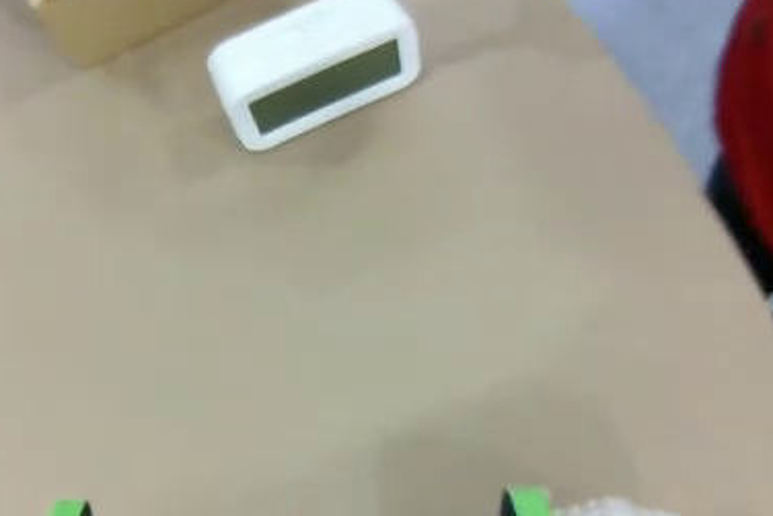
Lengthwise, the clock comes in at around 134 millimetres.
